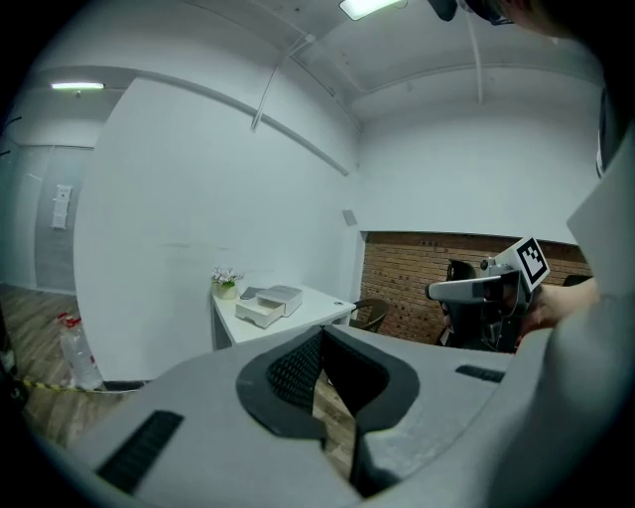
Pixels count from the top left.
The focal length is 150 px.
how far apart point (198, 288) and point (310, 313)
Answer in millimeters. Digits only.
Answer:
738
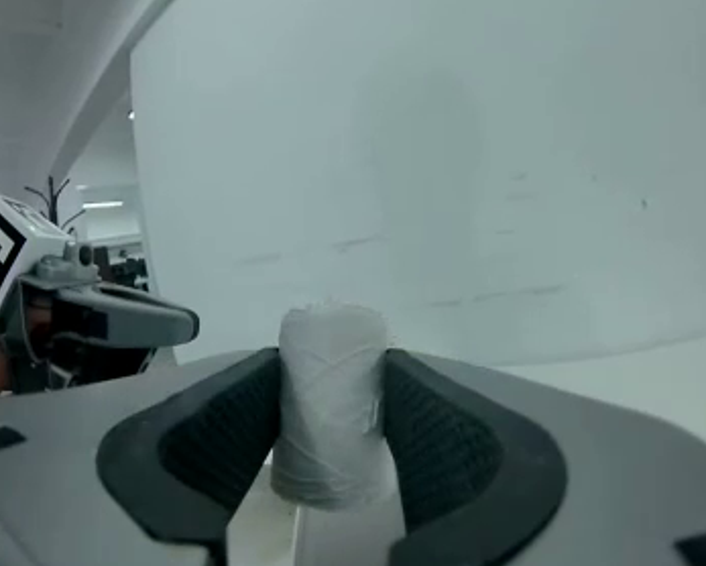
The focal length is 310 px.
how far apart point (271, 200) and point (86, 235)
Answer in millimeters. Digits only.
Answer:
4910
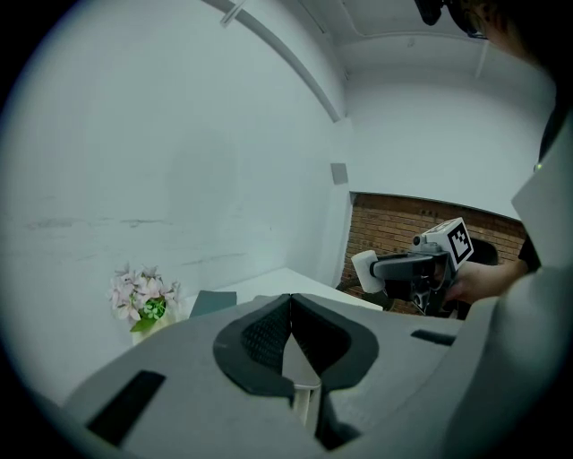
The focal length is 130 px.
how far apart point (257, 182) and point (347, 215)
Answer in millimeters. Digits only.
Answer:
1080
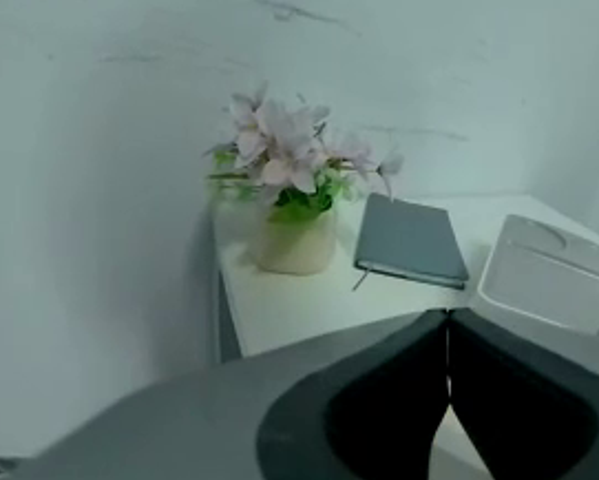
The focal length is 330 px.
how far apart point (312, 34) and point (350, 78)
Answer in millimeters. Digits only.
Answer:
92
